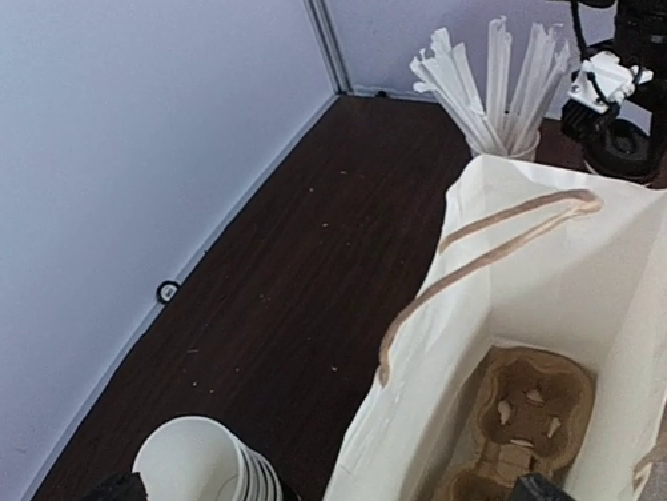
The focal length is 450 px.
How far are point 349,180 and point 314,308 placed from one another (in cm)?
23.3

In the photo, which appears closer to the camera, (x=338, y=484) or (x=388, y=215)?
(x=338, y=484)

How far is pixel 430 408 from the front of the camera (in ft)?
1.033

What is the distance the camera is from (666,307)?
0.180 m

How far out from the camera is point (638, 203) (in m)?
0.205

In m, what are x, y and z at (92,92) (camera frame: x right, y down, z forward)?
(-0.304, -0.204, 0.490)

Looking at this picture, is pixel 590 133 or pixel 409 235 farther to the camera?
pixel 409 235

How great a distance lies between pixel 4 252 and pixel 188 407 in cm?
29.4

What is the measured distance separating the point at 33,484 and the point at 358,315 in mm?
519

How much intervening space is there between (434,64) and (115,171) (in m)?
0.422

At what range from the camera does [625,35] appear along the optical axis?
29.9 centimetres

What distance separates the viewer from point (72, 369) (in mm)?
539

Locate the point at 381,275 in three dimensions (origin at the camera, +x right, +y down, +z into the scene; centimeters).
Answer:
(5.9, 3.0, 55.0)

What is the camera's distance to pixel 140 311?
625mm

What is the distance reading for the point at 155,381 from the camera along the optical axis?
0.536 metres

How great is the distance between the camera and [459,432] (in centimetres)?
39.6

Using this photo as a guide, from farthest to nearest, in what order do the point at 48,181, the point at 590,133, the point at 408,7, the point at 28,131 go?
the point at 408,7, the point at 48,181, the point at 28,131, the point at 590,133

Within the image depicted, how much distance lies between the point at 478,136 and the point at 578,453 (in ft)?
1.132

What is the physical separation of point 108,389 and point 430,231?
1.608ft

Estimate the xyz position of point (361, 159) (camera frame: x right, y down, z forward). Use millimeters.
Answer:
(45, -147, 713)

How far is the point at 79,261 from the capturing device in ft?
1.725

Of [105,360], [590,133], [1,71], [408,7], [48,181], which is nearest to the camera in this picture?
[590,133]

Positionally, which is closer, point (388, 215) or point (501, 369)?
point (501, 369)
